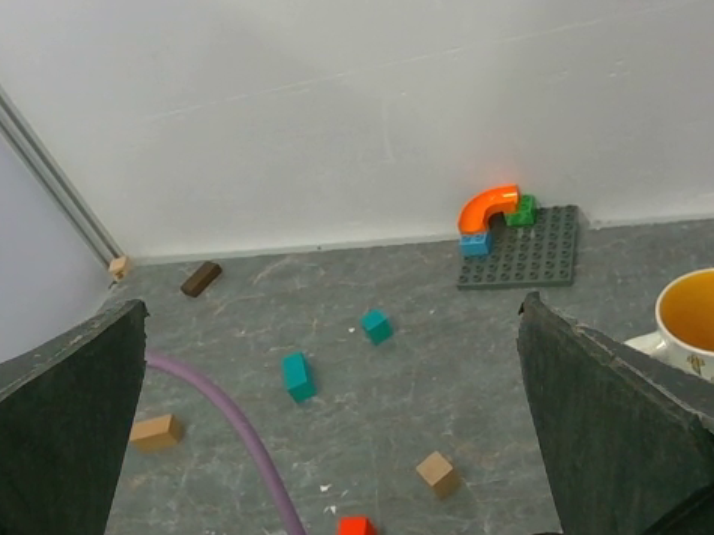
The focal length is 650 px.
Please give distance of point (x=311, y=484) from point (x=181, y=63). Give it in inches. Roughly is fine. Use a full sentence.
The distance separating point (x=311, y=484) and point (x=181, y=63) is roughly 21 in.
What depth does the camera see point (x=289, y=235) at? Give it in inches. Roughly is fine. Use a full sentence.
The camera sees point (x=289, y=235) at a depth of 38 in.
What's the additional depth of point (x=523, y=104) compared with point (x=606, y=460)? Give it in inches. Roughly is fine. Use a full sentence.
Depth-wise, point (x=523, y=104) exceeds point (x=606, y=460) by 24 in.
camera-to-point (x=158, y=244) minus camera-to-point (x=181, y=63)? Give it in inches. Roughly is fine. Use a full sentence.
From the camera, point (x=158, y=244) is more distant than point (x=181, y=63) by 10 in.
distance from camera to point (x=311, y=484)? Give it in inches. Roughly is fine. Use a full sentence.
Point (x=311, y=484) has a depth from the camera of 25 in.
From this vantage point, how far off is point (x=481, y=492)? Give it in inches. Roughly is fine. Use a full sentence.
The z-distance from the camera to point (x=481, y=492) is 22 in.
